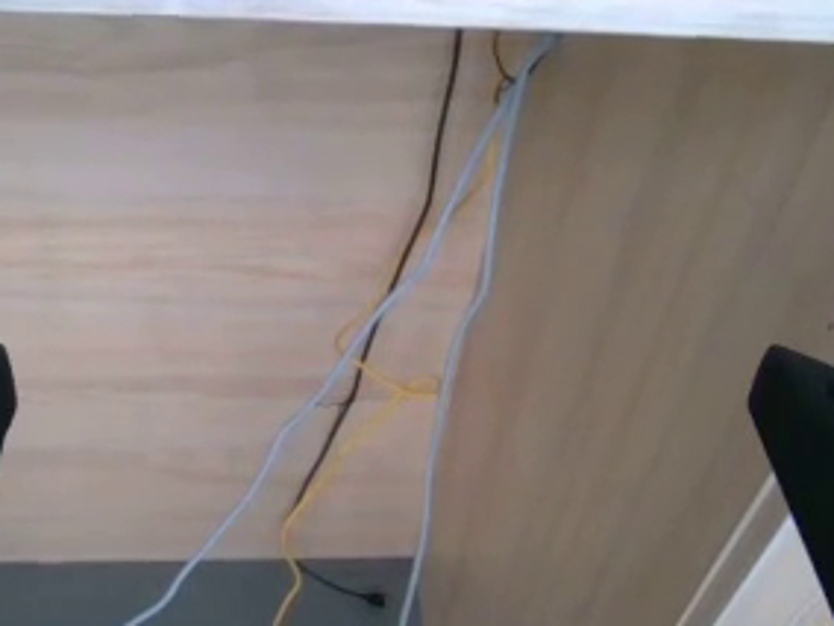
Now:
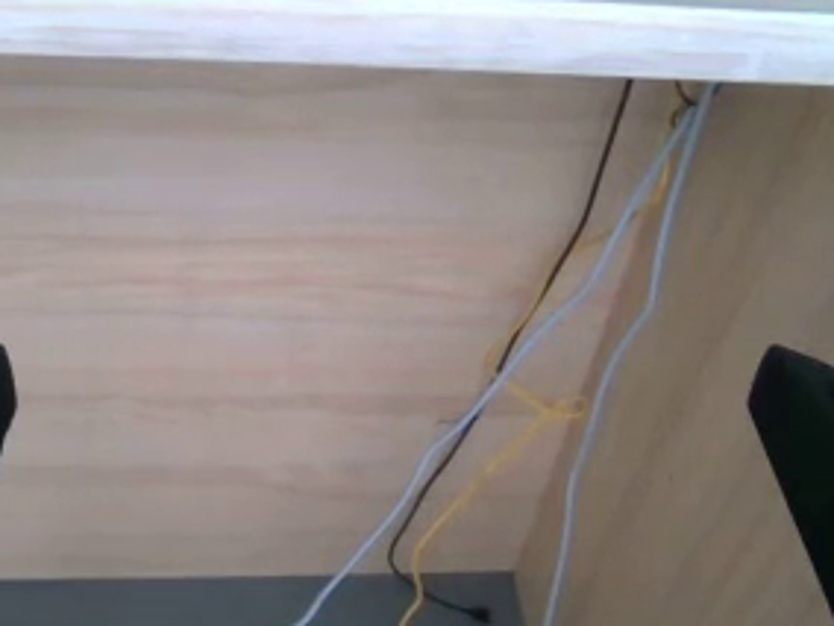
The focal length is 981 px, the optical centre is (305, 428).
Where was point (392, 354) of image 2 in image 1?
[256, 336]
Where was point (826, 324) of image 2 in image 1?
[606, 298]
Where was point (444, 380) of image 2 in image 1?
[313, 364]
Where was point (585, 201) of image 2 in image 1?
[427, 183]
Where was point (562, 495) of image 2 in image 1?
[442, 480]
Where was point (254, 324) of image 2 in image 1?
[114, 306]
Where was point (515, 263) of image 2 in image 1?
[366, 245]
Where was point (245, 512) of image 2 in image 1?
[134, 496]
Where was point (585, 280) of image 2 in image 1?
[437, 263]
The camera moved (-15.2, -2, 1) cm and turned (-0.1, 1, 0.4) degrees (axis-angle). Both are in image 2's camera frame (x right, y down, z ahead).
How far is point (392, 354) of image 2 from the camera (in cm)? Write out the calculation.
In image 1: (256, 336)
Lens distortion: small
With the camera's turn undone = (256, 336) rotated by (0.1, -1, -0.4) degrees = (238, 335)
Shift in x = 238 - 392 = -154 px
Pixels from centre = 238 - 305 = -67 px
Depth = (focal length * move right - pixels from centre * move ahead) / shift = (981 * (-15.2) - (-67) * 1) / (-154) = (-14911.2 - (-67)) / (-154) = -14844.2 / (-154) = 96.4 cm
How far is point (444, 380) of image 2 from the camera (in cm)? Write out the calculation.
In image 1: (313, 364)
Lens distortion: small
With the camera's turn undone = (313, 364) rotated by (0.1, -1, -0.4) degrees = (295, 362)
Shift in x = 295 - 444 = -149 px
Pixels from centre = 295 - 305 = -10 px
Depth = (focal length * move right - pixels from centre * move ahead) / shift = (981 * (-15.2) - (-10) * 1) / (-149) = (-14911.2 - (-10)) / (-149) = -14901.2 / (-149) = 100.0 cm
